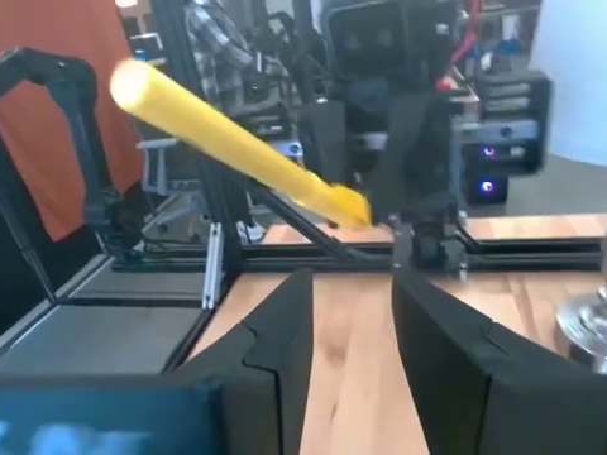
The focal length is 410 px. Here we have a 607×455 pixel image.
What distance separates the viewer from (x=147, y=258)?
0.833 meters

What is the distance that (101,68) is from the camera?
7.775ft

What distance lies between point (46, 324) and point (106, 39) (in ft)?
5.359

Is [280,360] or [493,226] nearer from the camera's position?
[280,360]

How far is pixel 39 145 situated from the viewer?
203.9 centimetres

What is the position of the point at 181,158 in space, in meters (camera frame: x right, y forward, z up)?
(-0.733, 2.489, 0.416)

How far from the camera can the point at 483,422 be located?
0.059 m

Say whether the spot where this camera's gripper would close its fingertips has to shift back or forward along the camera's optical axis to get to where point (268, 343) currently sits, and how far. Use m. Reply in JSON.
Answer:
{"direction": "back", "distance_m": 0.042}

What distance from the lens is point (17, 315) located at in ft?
6.655

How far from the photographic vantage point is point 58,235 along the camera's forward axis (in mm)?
2188

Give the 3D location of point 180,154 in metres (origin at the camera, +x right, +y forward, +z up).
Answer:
(-0.735, 2.468, 0.436)

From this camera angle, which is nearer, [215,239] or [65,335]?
[215,239]

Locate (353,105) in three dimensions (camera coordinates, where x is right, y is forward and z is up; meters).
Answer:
(0.029, 0.233, 0.070)

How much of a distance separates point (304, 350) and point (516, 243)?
0.697 m

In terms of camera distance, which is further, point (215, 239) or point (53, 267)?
point (53, 267)

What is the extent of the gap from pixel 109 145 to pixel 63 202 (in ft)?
1.372

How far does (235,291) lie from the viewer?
0.728 m

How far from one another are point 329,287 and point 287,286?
0.610m

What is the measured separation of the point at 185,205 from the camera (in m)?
2.938

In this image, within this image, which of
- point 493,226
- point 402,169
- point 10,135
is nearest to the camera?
point 402,169

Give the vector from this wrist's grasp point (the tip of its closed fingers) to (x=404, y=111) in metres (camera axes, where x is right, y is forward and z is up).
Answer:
(0.040, 0.108, 0.080)

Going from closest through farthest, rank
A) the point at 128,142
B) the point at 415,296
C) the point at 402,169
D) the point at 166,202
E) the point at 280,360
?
the point at 280,360 < the point at 415,296 < the point at 402,169 < the point at 128,142 < the point at 166,202

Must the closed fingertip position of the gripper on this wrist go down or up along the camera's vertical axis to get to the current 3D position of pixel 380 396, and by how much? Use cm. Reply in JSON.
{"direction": "down", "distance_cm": 18.3}

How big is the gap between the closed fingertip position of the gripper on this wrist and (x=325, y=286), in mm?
597

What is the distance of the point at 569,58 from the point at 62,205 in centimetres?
239.6

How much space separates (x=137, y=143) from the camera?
99.59 inches

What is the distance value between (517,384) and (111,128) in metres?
2.680
